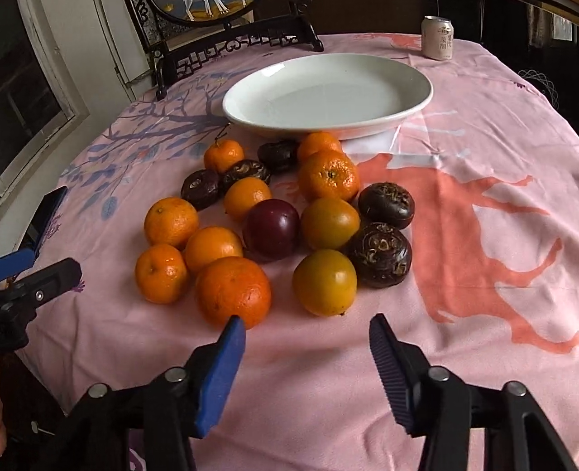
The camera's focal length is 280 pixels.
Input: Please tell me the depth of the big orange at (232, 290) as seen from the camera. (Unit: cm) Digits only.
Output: 14
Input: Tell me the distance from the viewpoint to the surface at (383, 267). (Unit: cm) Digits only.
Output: 15
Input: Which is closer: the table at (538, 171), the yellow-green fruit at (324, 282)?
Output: yellow-green fruit
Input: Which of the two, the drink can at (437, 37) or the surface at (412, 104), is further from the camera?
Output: drink can at (437, 37)
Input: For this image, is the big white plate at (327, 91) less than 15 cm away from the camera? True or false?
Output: False
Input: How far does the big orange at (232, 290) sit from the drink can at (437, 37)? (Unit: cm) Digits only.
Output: 56
